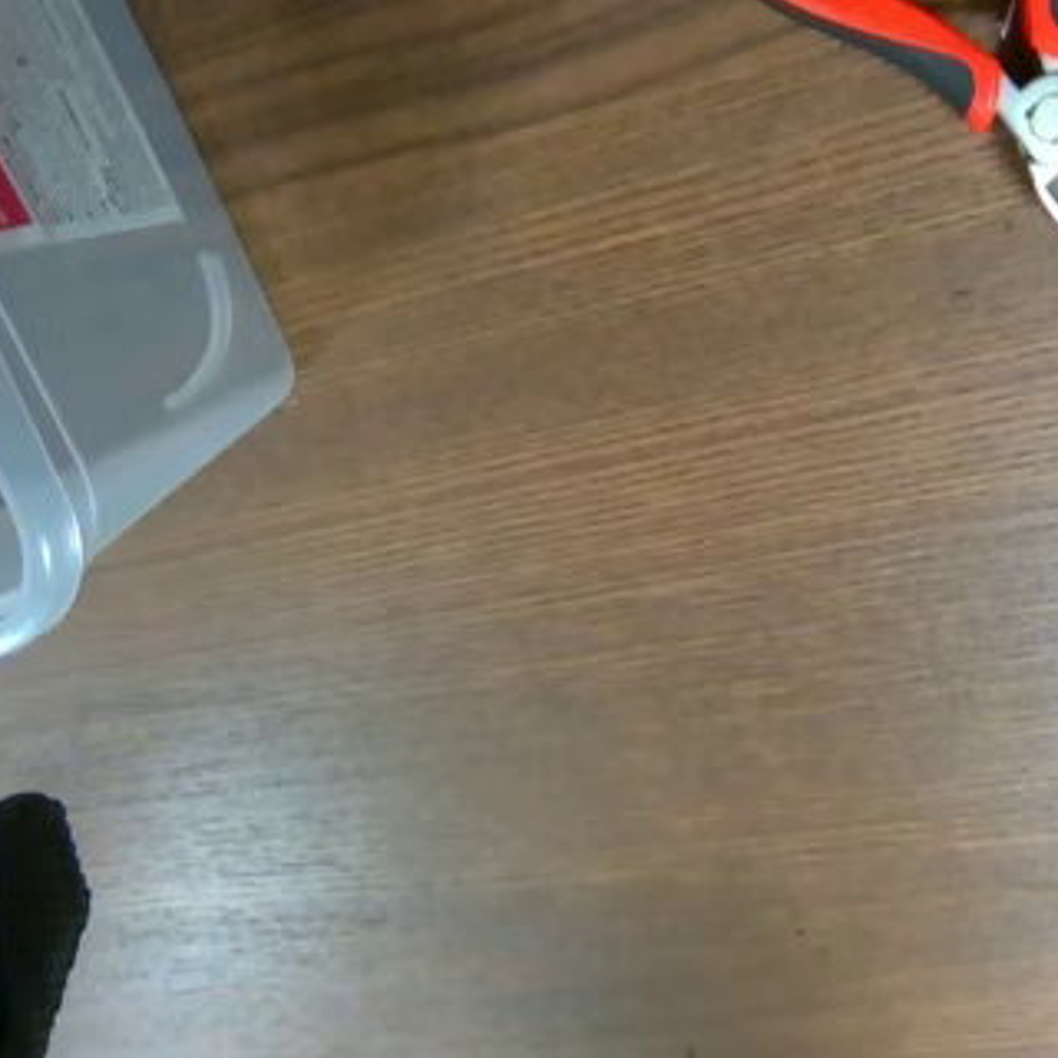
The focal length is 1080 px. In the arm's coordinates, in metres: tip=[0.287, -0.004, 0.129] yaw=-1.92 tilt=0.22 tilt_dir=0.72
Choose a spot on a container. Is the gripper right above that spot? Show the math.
Container: at (44, 315)
Going straight down, the gripper lands at: (723, 417)
Offset right in the picture: about -0.095 m
Offset up in the picture: about 0.033 m
Picture right, in the arm's axes = (cos(yaw), sin(yaw)) = (cos(-1.92), sin(-1.92)) = (-0.342, -0.940)
Picture up, in the arm's axes = (-sin(yaw), cos(yaw)) = (0.940, -0.342)
Move = offset right * picture right + offset up * picture up = -0.095 * (-0.342, -0.940) + 0.033 * (0.940, -0.342) = (0.064, 0.078) m
Goal = tip + move = (0.287, -0.004) + (0.064, 0.078) = (0.351, 0.074) m
Distance to move = sqrt(0.064^2 + 0.078^2) = 0.101 m
Lined up (within 0.02 m)? 0.101 >= 0.02, so no
